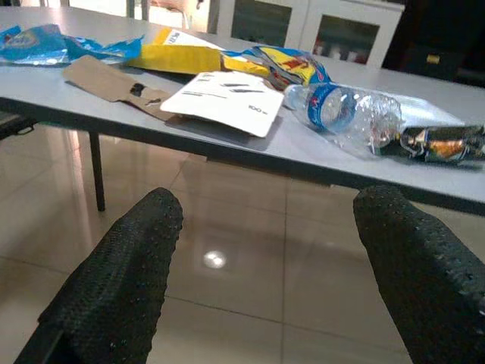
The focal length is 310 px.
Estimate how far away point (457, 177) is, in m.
0.303
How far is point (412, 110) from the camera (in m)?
0.394
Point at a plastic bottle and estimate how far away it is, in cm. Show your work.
Location: (361, 117)
Opposite edges: (336, 142), (347, 86)
Size in the image = sqrt((347 - 336)^2 + (142 - 86)^2) = 57 px
True size: about 5.9 cm
Distance from the camera = focal length * true size / size in the image = 310 * 5.9 / 57 = 32.1 cm
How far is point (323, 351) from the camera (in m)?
0.856
